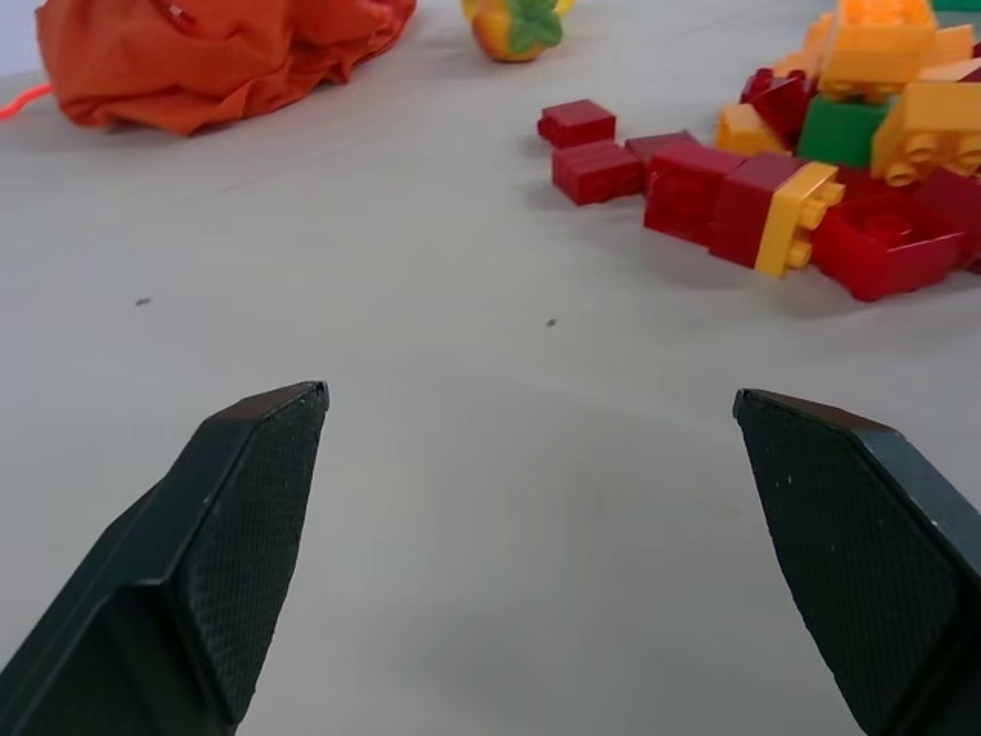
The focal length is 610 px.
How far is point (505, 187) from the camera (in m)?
0.290
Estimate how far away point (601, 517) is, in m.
0.141
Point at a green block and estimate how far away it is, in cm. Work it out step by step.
Pixel: (839, 129)
Edges: (805, 123), (871, 136)
Size in pixels = sqrt((871 - 805)**2 + (136 - 123)**2) = 67 px
True size ~ 2.6 cm
Distance from the camera = focal length * true size / size in pixels = 610 * 2.6 / 67 = 23.7 cm
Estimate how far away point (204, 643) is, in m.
0.060
